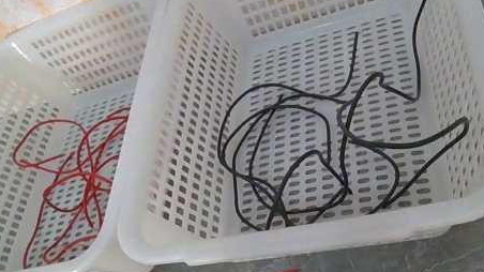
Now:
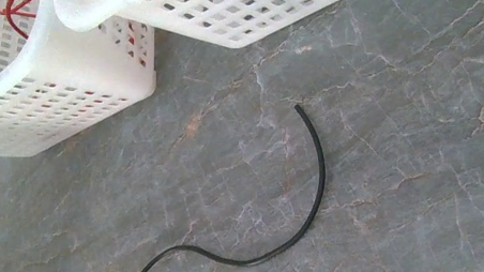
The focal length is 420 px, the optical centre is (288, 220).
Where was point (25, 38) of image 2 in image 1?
[33, 185]
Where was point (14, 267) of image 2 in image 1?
out of view
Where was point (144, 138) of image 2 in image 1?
out of view
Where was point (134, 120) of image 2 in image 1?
out of view
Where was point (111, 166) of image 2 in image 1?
out of view
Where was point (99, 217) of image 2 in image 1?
out of view
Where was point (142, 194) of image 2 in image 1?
out of view
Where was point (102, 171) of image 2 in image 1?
out of view
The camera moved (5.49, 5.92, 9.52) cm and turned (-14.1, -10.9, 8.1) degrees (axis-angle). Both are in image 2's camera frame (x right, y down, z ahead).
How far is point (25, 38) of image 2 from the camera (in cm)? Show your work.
Match in image 1: (33, 185)
Lens distortion: small
Corrected for the turn = (33, 185) rotated by (14.1, 10.9, -8.1) degrees = (115, 115)
Disparity in x = 115 - 25 = 90 px
Pixels from centre = 115 - 288 = -173 px
Depth = (focal length * move right - pixels from centre * move ahead) / disparity = (420 * 5.49 - (-173) * 9.52) / 90 = (2305.8 - (-1646.96)) / 90 = 3952.76 / 90 = 43.9 cm
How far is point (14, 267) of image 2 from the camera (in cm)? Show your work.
Match in image 1: out of view, so can't triangulate
Estimated depth: about 41.2 cm
